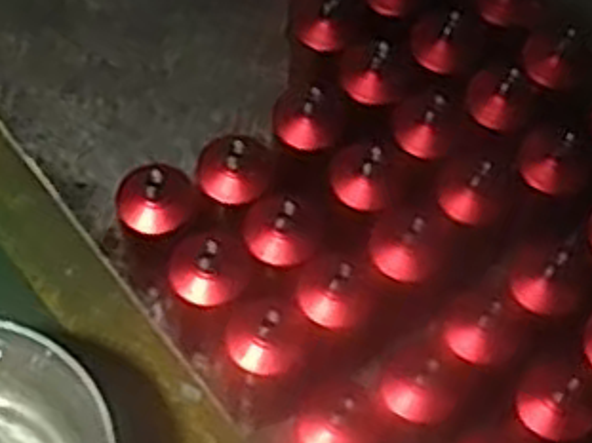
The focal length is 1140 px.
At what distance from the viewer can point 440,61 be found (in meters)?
1.246

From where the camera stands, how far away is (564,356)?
1.135 m

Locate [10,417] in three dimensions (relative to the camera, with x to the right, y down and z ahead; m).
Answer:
(-0.312, 0.214, 1.241)

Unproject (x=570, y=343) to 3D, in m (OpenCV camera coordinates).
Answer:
(0.274, 0.122, 1.137)

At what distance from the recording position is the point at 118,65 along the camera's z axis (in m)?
1.447

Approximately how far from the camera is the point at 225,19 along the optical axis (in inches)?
58.21

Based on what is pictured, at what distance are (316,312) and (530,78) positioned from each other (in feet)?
1.147

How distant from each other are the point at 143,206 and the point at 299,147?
0.595 ft

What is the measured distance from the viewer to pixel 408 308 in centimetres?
121.5

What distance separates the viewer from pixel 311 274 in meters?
1.170

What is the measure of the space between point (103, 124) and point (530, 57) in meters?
0.521

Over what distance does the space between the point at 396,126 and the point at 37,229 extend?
50.0cm

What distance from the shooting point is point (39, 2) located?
1.486 m

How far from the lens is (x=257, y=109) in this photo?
1423 millimetres

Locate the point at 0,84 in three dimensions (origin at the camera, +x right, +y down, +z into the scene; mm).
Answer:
(-369, -171, 1428)

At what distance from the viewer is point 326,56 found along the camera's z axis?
1.287m
